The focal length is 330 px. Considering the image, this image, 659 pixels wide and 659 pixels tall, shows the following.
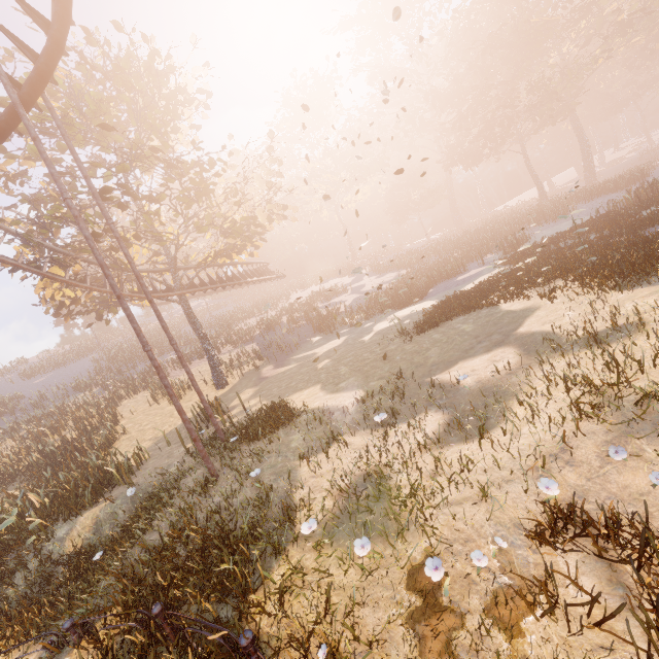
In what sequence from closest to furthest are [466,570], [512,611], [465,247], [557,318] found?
[512,611] → [466,570] → [557,318] → [465,247]

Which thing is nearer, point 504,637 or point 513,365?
point 504,637

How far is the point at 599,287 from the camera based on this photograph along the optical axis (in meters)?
9.40

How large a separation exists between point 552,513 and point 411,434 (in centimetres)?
346

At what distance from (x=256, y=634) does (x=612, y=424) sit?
5.53m

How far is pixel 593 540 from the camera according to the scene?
3.63 meters

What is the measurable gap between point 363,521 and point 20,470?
22060mm

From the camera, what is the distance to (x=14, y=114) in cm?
830

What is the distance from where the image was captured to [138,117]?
58.2ft

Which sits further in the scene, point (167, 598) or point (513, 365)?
point (513, 365)

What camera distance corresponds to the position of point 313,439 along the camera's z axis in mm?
8656

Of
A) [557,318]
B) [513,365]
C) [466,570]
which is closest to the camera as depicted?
[466,570]

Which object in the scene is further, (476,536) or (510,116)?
(510,116)

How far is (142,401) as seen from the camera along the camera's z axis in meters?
24.2

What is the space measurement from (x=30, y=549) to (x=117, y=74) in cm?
2021

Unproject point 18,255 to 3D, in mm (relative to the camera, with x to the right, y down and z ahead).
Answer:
(-17858, -4221, 18891)

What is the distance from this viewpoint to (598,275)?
955 centimetres

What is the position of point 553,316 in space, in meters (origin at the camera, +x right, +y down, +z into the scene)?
(6.27, -0.36, 9.22)

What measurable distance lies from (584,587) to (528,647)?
3.08 ft

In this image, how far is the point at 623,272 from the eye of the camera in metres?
9.35

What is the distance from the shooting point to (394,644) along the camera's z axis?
3.64 m

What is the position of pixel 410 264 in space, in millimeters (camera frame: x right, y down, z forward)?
(8609, -6964, 35094)

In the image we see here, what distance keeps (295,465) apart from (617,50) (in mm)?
63660
